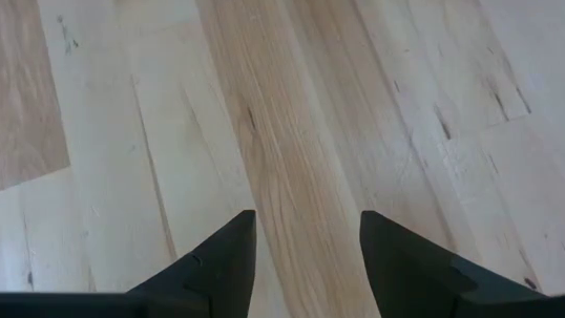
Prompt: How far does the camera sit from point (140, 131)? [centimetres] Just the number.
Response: 16.7

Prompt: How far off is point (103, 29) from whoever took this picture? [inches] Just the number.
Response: 7.0

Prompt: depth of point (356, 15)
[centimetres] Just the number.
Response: 16.4

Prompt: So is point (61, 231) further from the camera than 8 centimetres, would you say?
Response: Yes.

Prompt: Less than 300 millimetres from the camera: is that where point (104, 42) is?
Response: Yes.

